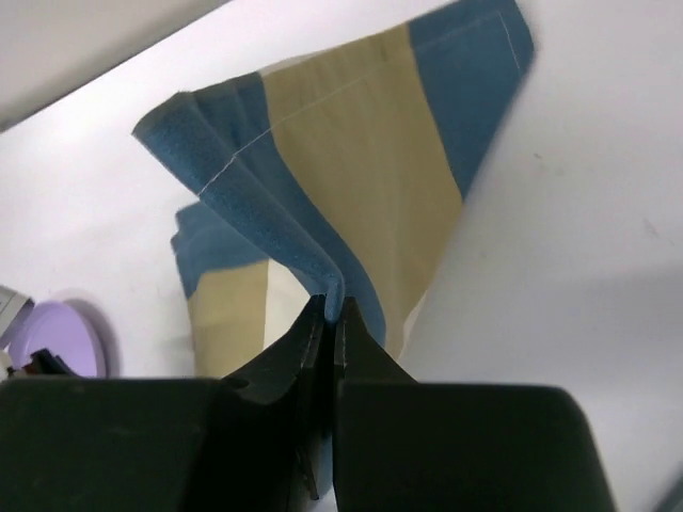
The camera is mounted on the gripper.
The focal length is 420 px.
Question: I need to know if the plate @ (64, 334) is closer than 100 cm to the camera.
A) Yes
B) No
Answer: A

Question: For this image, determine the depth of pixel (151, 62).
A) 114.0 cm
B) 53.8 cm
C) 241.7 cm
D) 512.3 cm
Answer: B

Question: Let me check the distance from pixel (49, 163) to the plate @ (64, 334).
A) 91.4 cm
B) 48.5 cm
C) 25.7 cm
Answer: C

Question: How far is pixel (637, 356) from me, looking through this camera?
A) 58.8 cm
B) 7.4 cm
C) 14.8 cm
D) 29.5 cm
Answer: D

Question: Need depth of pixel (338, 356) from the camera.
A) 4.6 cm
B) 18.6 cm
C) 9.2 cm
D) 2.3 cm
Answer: C

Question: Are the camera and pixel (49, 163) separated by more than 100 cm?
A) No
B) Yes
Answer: A

